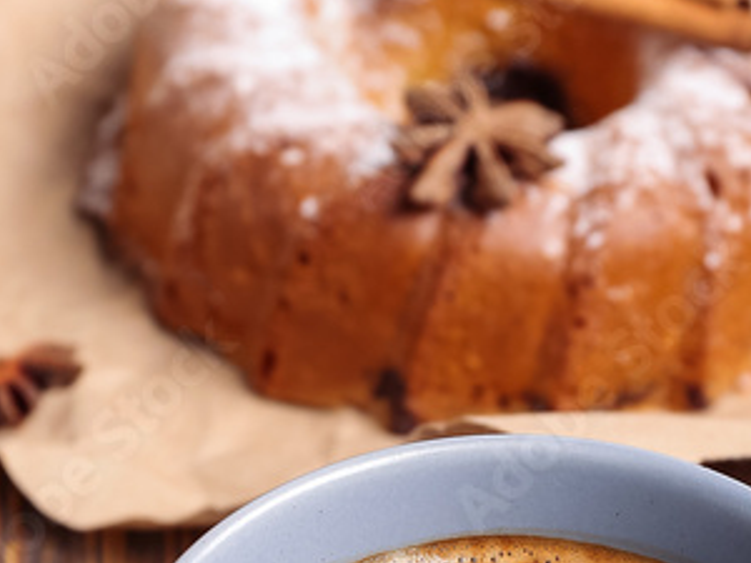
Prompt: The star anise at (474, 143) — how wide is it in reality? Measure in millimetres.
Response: 26 millimetres

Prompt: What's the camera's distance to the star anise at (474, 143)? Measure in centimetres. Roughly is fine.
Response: 54 centimetres

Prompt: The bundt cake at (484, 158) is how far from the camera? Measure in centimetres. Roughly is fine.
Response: 54 centimetres

